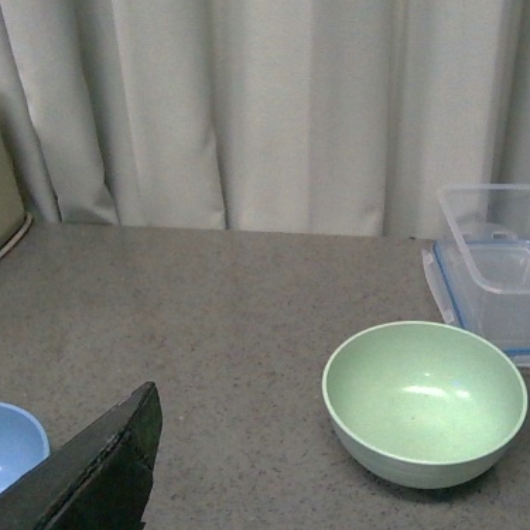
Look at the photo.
Q: Would it be wrong to say the green bowl at (424, 397) is in the right half of the picture?
A: no
Q: Is the green bowl at (424, 397) farther from the right or left edge of the photo?
A: left
